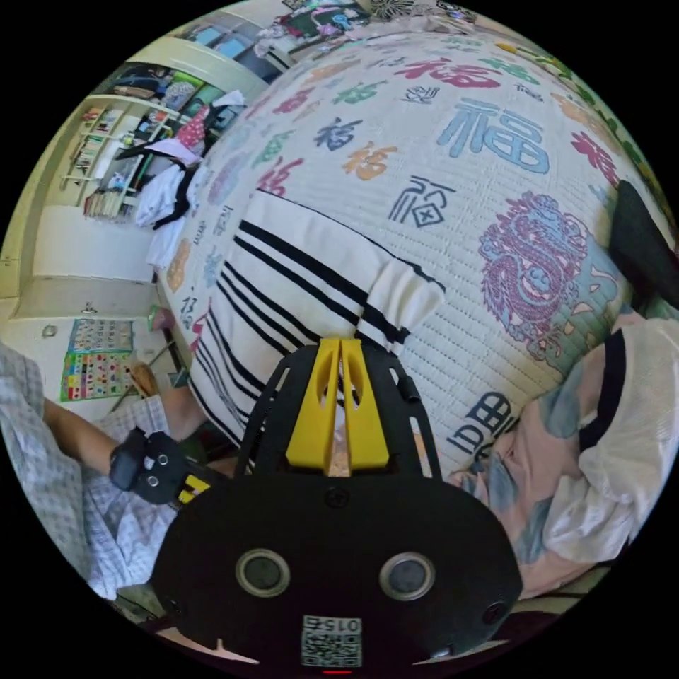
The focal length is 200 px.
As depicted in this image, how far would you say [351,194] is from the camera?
0.613ft

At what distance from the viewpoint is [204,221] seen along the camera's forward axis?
1.202 ft

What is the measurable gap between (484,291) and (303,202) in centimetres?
23.2

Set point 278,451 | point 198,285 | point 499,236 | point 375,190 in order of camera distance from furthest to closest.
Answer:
point 198,285 → point 375,190 → point 499,236 → point 278,451

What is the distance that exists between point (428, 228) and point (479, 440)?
0.200 meters

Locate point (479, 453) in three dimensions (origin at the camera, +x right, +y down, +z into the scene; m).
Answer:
(0.132, 0.101, 0.146)

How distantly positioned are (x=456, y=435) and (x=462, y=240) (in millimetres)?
172

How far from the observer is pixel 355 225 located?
187 mm

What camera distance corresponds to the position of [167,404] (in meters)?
0.374

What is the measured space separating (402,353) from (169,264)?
0.754 m

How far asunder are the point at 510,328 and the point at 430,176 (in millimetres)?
165

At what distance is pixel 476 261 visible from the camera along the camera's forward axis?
137 mm

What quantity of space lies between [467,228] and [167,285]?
29.67 inches

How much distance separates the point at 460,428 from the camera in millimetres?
151

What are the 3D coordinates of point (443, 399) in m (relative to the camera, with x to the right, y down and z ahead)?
(0.089, 0.046, 0.156)

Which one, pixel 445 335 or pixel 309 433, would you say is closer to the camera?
pixel 309 433

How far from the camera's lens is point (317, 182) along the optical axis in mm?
207

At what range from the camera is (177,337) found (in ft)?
4.750

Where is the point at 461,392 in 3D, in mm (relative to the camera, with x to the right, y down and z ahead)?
(102, 39, 149)

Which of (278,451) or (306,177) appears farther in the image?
(306,177)

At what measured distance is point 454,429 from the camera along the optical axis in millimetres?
153

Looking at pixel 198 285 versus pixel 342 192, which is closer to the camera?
pixel 342 192

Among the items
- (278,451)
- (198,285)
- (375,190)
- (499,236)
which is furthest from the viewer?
(198,285)
